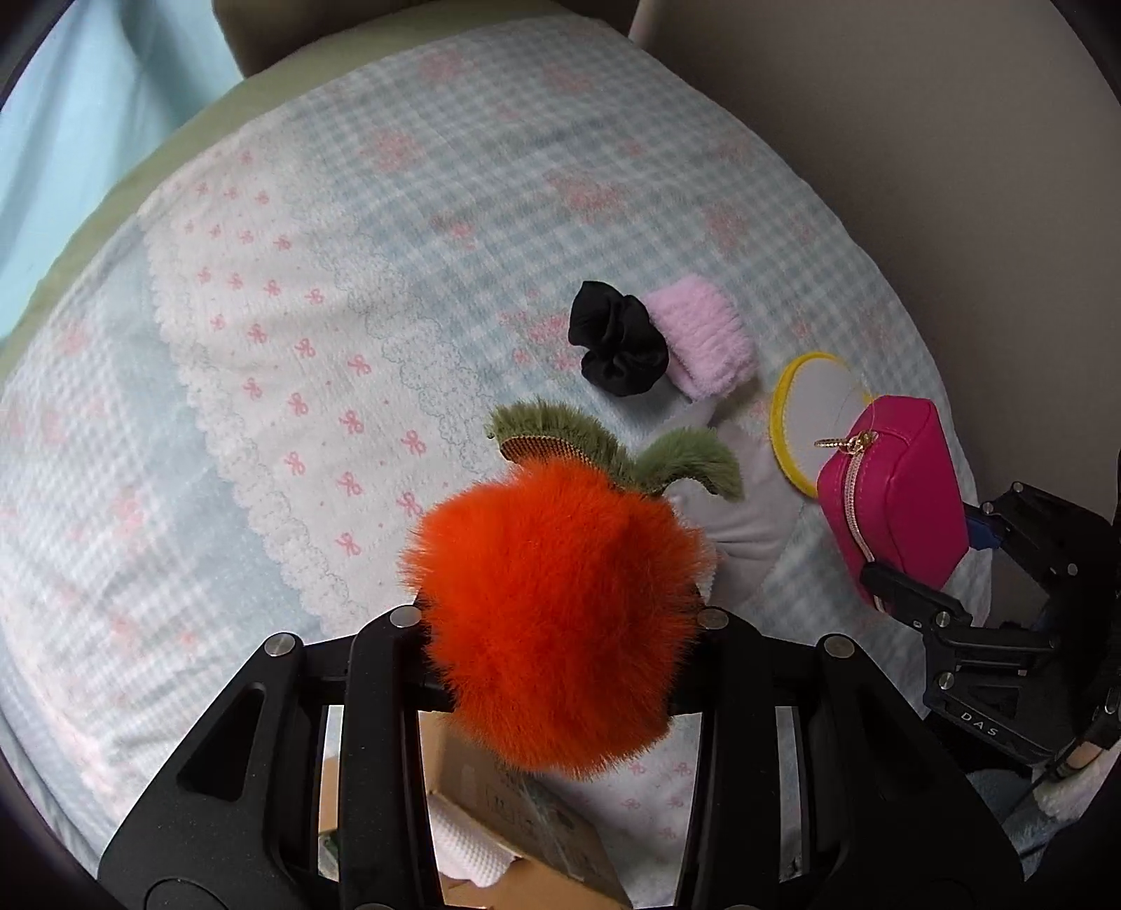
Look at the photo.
What's the camera's distance to the pink pouch seen at (889, 494)?
A: 1.5in B: 2.8in C: 5.0in D: 0.9in
C: 5.0in
Test: the black scrunchie seen at (628, 355) width greater than 4in?
A: Yes B: No
B: No
Report the depth value at the cardboard box seen at (508, 797).
A: 3.9in B: 1.4in C: 6.7in D: 2.3in
C: 6.7in
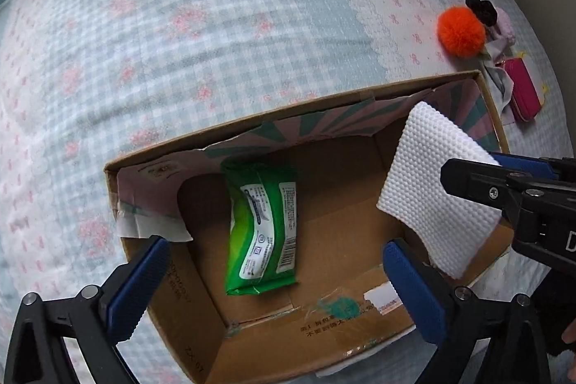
What's the camera's distance to the orange pompom seen at (461, 32)?
A: 18.1in B: 8.9in
B: 8.9in
Test: the green wipes pack seen at (262, 192) width greater than 1in?
A: No B: Yes
B: Yes
Report the depth value at the green wipes pack seen at (262, 192).
A: 4.2in B: 7.8in
B: 7.8in
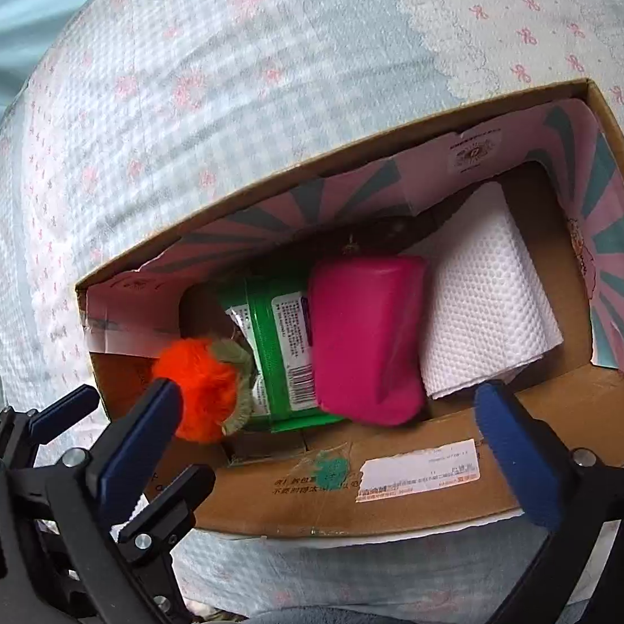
What's the camera's distance to the cardboard box seen at (600, 409)?
A: 12.7in B: 5.1in C: 19.9in D: 8.1in
B: 5.1in
Test: the pink pouch seen at (364, 302) width greater than 4in?
A: Yes B: No
B: No
Report the depth value at the green wipes packet seen at (270, 309).
A: 13.3in B: 8.4in
B: 8.4in
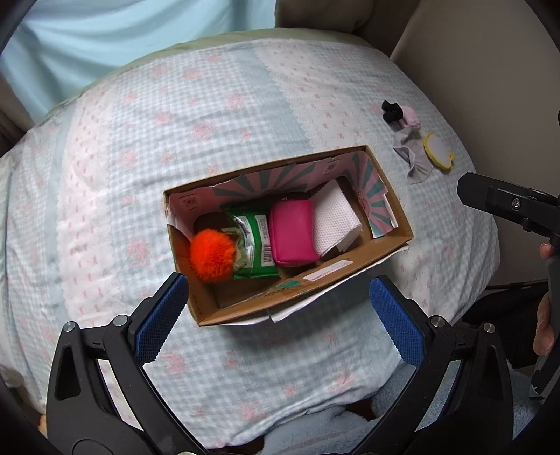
What's the camera's distance to the cardboard box seen at (224, 302)?
A: 2.5in B: 5.4in C: 11.8in
C: 11.8in
Report the depth value at the green wipes packet seen at (255, 263).
A: 23.9in B: 34.2in C: 16.7in D: 11.7in
D: 11.7in
